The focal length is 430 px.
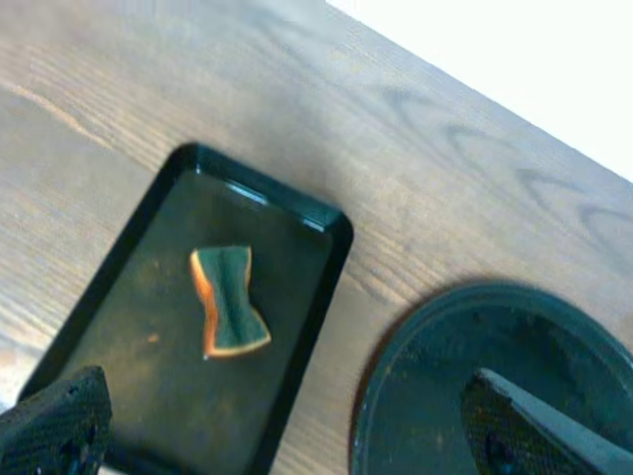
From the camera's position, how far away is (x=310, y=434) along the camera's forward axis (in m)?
0.371

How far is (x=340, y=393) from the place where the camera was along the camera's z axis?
392 millimetres

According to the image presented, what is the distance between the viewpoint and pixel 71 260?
1.186 feet

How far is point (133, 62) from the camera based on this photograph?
453 mm

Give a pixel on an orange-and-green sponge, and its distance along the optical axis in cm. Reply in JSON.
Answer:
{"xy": [227, 302], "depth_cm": 35.8}

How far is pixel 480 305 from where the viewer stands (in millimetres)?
465

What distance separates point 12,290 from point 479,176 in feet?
1.671

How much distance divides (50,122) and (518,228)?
527 millimetres

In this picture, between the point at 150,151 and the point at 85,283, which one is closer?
the point at 85,283

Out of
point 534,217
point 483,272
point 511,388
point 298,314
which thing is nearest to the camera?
point 511,388

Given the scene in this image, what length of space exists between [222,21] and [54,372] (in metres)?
0.423

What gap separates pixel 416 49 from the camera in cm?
58.6

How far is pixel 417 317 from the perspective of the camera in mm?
426

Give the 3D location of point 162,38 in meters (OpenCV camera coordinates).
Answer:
(-0.176, -0.227, 0.475)

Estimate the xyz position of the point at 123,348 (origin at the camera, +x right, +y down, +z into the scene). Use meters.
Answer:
(-0.162, 0.093, 0.347)

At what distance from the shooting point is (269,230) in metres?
0.425

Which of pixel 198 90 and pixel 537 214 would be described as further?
pixel 537 214

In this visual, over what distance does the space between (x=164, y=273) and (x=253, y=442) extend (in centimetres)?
16.5
